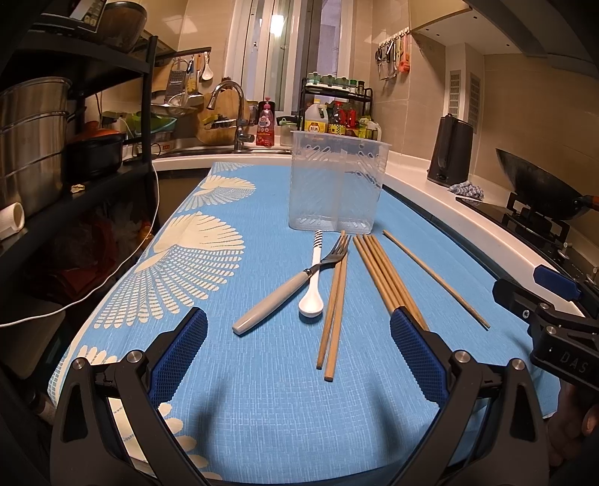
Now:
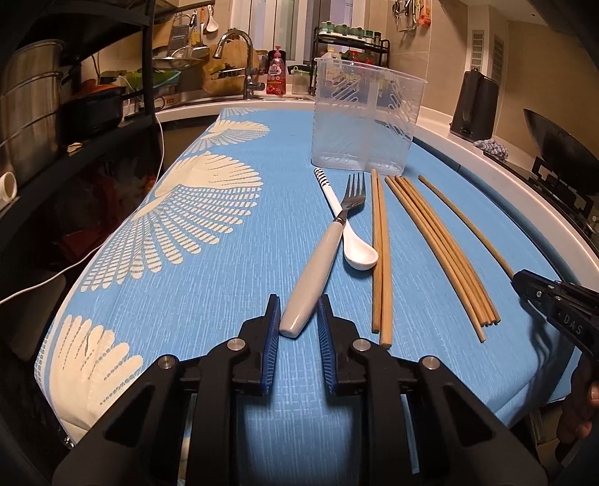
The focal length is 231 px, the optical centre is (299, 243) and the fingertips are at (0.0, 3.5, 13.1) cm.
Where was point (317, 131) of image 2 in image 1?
[293, 196]
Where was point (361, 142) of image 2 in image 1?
[332, 204]
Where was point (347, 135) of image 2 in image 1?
[319, 199]
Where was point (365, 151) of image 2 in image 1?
[336, 213]
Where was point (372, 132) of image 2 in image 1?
[341, 196]
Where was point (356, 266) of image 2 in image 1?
[306, 315]
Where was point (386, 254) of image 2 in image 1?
[338, 307]
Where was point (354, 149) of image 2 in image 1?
[327, 211]
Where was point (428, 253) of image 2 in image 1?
[378, 305]
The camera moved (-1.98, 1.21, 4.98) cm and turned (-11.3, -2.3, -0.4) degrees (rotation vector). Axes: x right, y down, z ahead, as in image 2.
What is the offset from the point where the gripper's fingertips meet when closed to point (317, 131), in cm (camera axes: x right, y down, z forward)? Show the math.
Same point in image 1: (293, 196)
Lens distortion: too large to triangulate
Depth ≈ 28.4 cm
Right of the camera ≈ 2.3 cm
Down from the camera ≈ -15.0 cm
Offset = (right, down, depth) − fingertips = (2.3, -15.0, 28.4) − (0.0, 3.5, 13.1) = (2.3, -18.5, 15.3) cm
Between the fingers? no
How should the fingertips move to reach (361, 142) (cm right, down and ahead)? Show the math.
Same point in image 1: (332, 204)
Lens distortion: too large to triangulate
Depth ≈ 28.8 cm
Right of the camera ≈ 8.4 cm
Down from the camera ≈ -13.8 cm
Offset = (right, down, depth) − fingertips = (8.4, -13.8, 28.8) − (0.0, 3.5, 13.1) = (8.4, -17.3, 15.7) cm
Between the fingers? no
